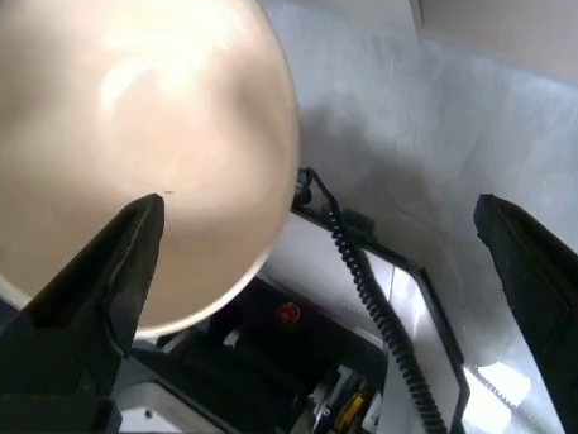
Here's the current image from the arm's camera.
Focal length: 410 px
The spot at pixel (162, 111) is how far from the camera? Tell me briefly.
The estimated depth of the spot at pixel (162, 111) from the camera is 18.1 cm.
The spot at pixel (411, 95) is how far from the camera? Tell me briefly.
The estimated depth of the spot at pixel (411, 95) from the camera is 65.5 cm.
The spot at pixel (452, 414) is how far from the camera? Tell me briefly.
The estimated depth of the spot at pixel (452, 414) from the camera is 45.6 cm.
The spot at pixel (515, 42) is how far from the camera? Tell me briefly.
The estimated depth of the spot at pixel (515, 42) from the camera is 48.6 cm.
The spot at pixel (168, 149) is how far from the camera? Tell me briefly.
The estimated depth of the spot at pixel (168, 149) from the camera is 18.6 cm.
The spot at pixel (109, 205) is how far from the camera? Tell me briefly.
The estimated depth of the spot at pixel (109, 205) from the camera is 18.6 cm.
